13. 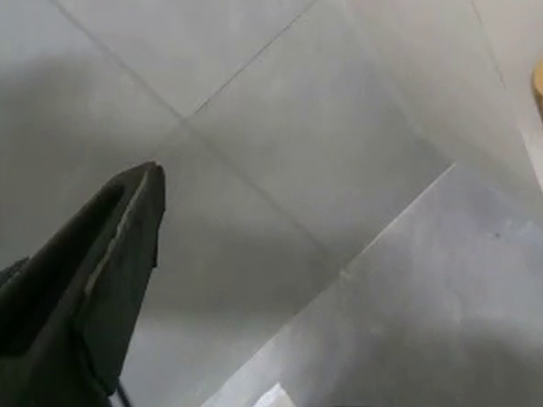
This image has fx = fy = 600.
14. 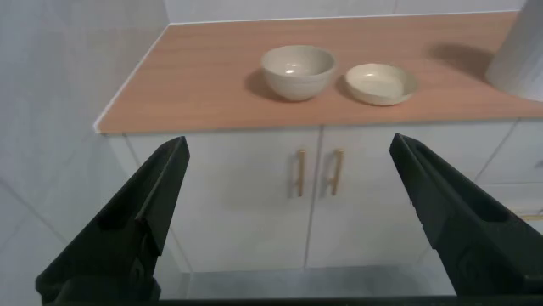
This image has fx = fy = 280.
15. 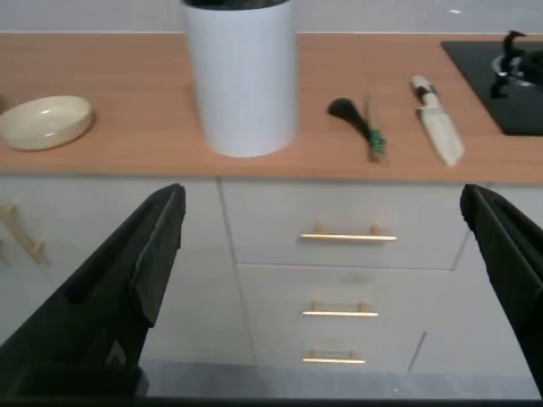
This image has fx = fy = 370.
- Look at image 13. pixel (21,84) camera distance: 56 cm
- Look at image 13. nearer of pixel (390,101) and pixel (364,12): Pixel (364,12)
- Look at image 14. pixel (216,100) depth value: 52 cm
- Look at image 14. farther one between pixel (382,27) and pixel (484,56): Pixel (382,27)
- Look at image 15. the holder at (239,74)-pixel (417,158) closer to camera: The holder at (239,74)
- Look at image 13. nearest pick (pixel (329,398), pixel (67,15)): Pixel (67,15)
